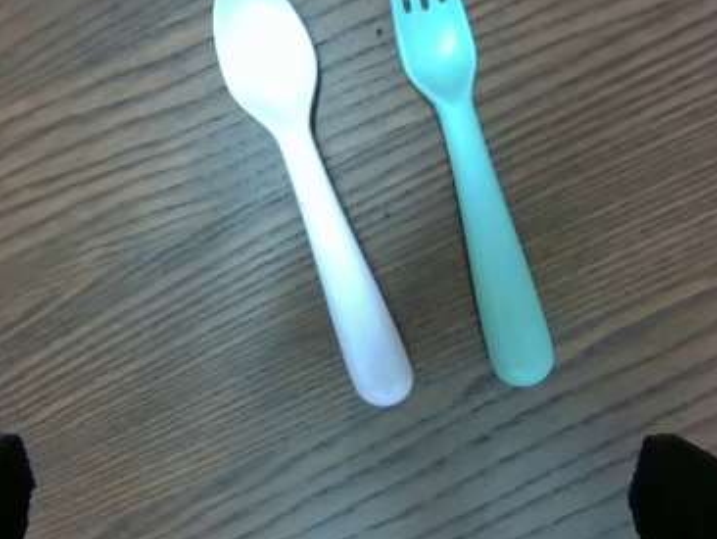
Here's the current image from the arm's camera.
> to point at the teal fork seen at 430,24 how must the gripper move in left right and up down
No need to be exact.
Correction is 0.04 meters to the right and 0.05 meters up.
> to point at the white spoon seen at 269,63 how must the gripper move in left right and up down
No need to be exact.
Correction is 0.02 meters to the left and 0.04 meters up.
